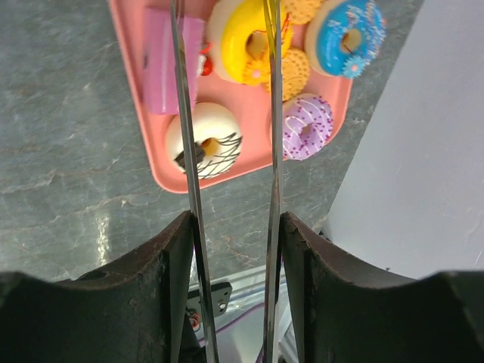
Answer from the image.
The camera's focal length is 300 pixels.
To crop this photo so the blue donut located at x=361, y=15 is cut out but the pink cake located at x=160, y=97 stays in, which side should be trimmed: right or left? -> right
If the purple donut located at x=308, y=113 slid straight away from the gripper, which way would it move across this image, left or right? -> right
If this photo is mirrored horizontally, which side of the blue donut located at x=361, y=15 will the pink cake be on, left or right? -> right
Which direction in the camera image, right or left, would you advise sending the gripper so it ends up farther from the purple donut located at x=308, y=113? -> left
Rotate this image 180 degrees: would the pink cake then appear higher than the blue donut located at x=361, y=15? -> yes
